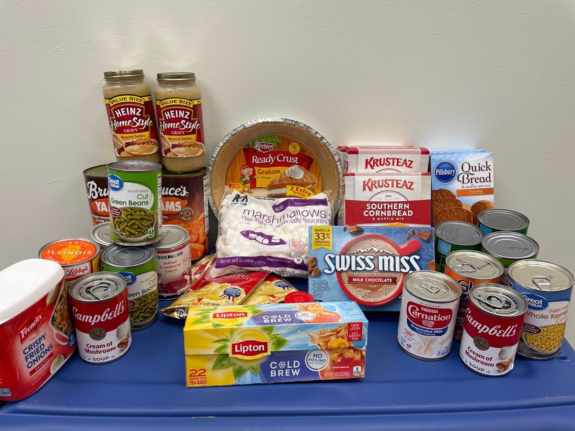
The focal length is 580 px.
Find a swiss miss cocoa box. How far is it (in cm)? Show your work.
Position in the image: (366, 262)
Edges: (308, 270), (433, 253)
Apparent span = √((433 - 308)² + (270 - 253)²) = 126 px
True span ≈ 16.4 cm
Distance from the camera = focal length × true span / apparent span = 580 × 16.4 / 126 = 75.5 cm
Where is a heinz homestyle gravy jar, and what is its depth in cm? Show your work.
Position in the image: (180, 121)
Edges: (175, 73), (185, 172)
Apparent span = √((185 - 175)² + (172 - 73)²) = 100 px
True span ≈ 13.2 cm
Distance from the camera = focal length × true span / apparent span = 580 × 13.2 / 100 = 76.6 cm
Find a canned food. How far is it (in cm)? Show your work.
Position in the image: (491, 328)
Edges: (485, 374), (500, 285)
Apparent span = √((500 - 485)² + (374 - 285)²) = 90 px
True span ≈ 10.3 cm
Distance from the camera = focal length × true span / apparent span = 580 × 10.3 / 90 = 66.4 cm
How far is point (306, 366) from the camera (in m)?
0.65
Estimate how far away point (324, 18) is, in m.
0.80
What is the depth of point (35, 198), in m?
0.89
